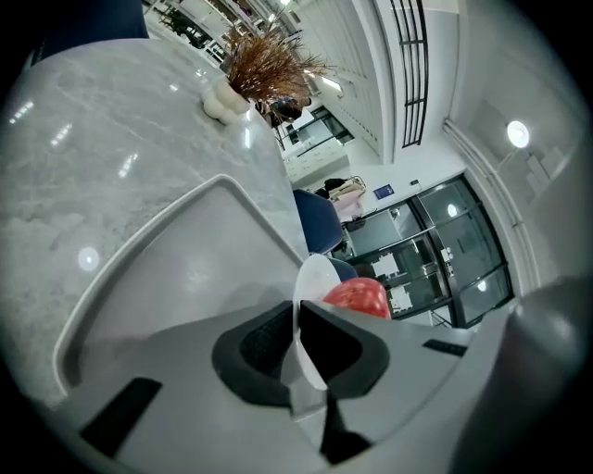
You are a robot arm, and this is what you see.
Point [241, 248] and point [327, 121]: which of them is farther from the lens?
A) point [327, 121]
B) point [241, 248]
A) point [327, 121]
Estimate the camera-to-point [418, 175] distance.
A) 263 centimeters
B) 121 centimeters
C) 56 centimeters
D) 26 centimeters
A) 263 centimeters
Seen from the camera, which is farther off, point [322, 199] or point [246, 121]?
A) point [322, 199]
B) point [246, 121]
A) point [322, 199]
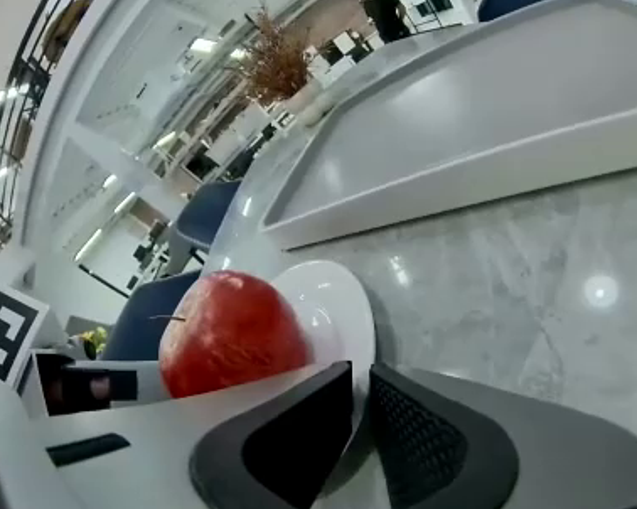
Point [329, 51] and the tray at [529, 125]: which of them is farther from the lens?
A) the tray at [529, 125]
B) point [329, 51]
B) point [329, 51]
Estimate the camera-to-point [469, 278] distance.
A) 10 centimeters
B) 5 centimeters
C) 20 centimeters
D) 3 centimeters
A) 10 centimeters
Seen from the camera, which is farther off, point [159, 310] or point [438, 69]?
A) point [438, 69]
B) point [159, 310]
B) point [159, 310]
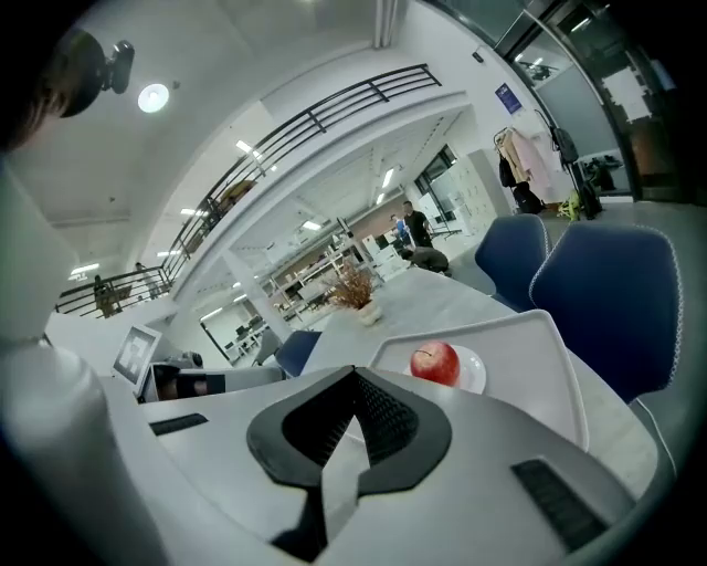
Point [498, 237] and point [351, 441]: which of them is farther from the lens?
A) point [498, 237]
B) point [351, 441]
A) point [498, 237]
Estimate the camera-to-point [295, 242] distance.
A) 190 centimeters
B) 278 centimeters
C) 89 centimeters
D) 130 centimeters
B) 278 centimeters
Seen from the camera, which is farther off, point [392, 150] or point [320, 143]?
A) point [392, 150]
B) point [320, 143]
A) point [392, 150]
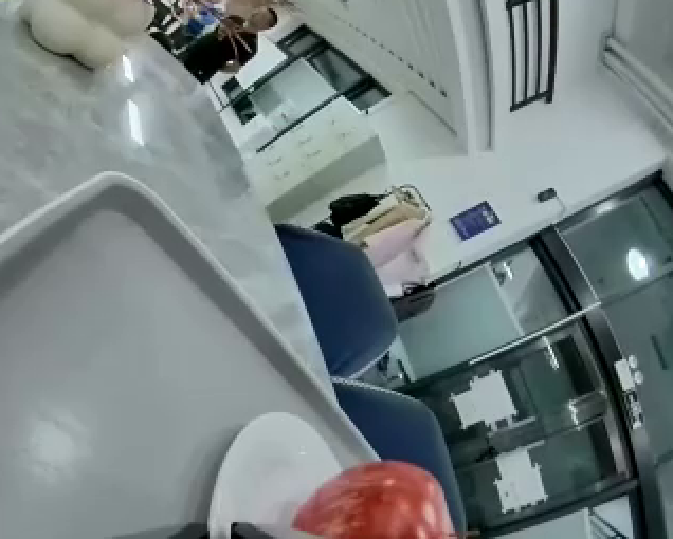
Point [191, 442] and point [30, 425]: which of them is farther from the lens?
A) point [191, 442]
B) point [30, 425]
A) point [191, 442]
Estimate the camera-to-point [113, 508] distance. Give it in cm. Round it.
6 centimeters
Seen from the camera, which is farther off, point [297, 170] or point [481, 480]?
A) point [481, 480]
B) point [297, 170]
B) point [297, 170]
